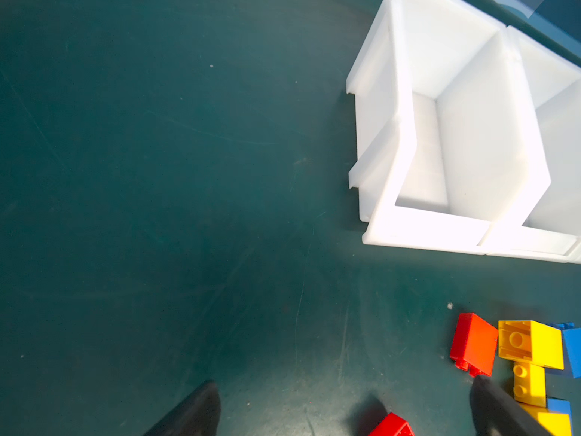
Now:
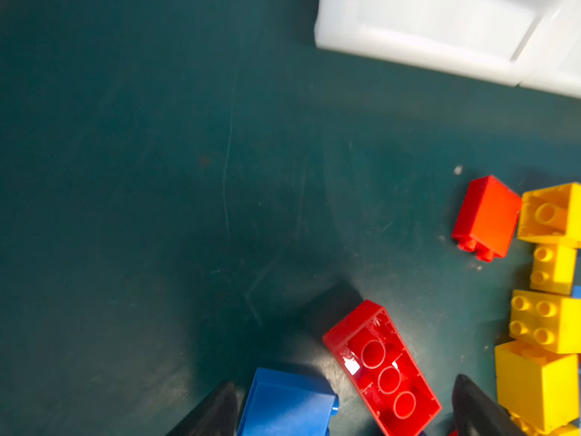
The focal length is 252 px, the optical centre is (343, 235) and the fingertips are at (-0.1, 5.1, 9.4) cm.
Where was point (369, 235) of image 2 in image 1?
[390, 358]
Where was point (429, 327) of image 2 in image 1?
out of view
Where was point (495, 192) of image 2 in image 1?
[477, 325]
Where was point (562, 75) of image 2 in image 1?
[512, 250]
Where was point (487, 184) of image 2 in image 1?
[471, 319]
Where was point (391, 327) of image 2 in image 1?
out of view
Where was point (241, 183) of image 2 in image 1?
[306, 322]
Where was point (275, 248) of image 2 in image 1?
[326, 370]
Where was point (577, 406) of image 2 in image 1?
out of view
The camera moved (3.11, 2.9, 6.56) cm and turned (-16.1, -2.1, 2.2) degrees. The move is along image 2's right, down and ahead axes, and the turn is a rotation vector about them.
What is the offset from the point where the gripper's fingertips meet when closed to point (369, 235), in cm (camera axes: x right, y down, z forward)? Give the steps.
Match in image 1: (390, 358)
Lens distortion: small, but non-square pixels can throw off triangulation
Estimated depth ≈ 14.1 cm
Right of the camera = (x - centre x) * depth / focal length = (369 - 343) * 14.1 / 252 = 1.5 cm
Down from the camera = (y - centre y) * depth / focal length = (235 - 235) * 14.1 / 252 = 0.0 cm
Offset = (right, down, depth) - fingertips = (1.5, 0.0, 14.1) - (-0.1, 5.1, 9.4) = (1.6, -5.1, 4.7) cm
If I closed now, would that point be between the fingertips? no
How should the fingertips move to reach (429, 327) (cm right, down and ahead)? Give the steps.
Match in image 1: out of view, so can't triangulate
Estimated depth ≈ 15.6 cm
Right of the camera ≈ 5.3 cm
Down from the camera ≈ 5.3 cm
Offset = (right, down, depth) - fingertips = (5.3, 5.3, 15.6) - (-0.1, 5.1, 9.4) = (5.4, 0.2, 6.2) cm
If I closed now, would that point be between the fingertips? no
